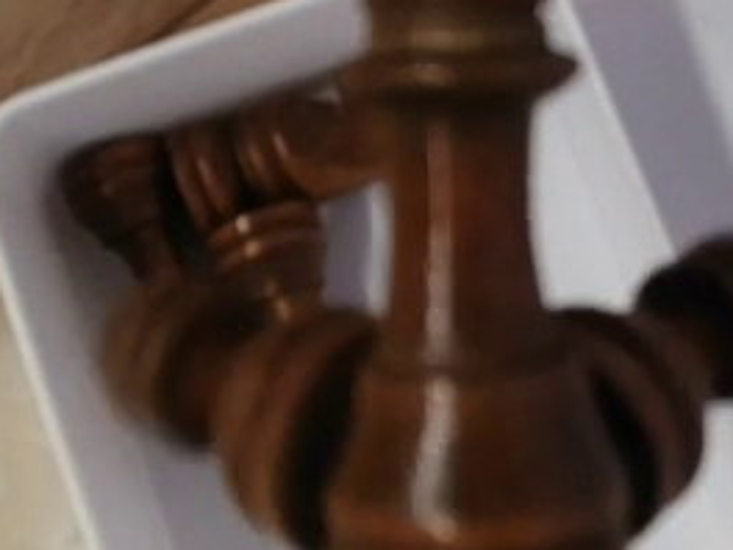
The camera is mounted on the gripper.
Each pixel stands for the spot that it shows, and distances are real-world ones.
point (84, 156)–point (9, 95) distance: 0.5 inches
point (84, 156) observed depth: 7.9 inches
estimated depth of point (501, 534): 2.9 inches
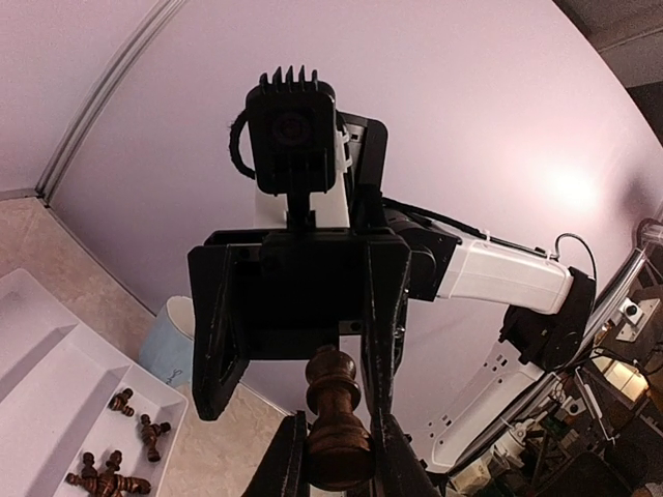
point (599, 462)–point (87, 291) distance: 83.5 inches
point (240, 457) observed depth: 16.3 inches
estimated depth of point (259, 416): 20.4 inches
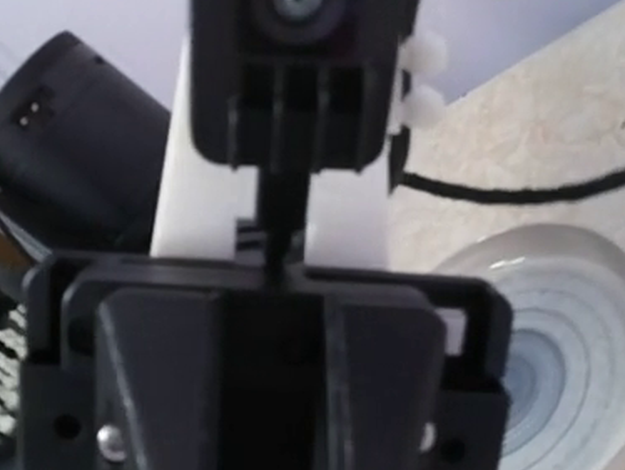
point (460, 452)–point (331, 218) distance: 2.3 inches
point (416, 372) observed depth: 5.5 inches
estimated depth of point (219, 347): 5.5 inches
